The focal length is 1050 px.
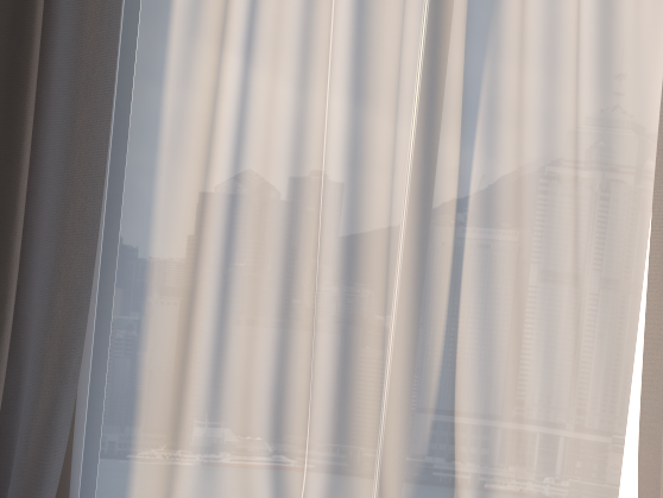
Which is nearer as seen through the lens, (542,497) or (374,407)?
(374,407)

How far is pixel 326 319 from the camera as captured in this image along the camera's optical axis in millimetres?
2779

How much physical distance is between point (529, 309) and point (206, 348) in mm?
870

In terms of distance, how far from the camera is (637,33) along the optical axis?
2.80 meters

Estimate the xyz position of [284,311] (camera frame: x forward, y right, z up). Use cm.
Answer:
(269, -12, -16)

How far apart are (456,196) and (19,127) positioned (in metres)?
1.06

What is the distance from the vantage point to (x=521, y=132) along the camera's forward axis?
109 inches

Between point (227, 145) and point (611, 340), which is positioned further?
point (611, 340)

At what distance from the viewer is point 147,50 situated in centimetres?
258

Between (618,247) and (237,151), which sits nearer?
(237,151)

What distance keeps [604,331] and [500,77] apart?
780 mm

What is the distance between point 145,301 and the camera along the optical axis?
263 centimetres

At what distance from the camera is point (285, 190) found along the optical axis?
8.76ft

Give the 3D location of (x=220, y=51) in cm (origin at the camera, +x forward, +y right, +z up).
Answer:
(259, -27, 48)

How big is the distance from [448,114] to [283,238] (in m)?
0.53

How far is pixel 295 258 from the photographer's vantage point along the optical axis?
2.65 meters

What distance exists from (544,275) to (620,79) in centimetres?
58

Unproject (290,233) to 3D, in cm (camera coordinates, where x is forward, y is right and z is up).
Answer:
(267, -10, 4)

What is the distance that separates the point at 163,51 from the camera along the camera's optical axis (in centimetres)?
259

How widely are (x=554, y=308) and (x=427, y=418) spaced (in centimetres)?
46

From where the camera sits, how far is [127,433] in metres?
2.65
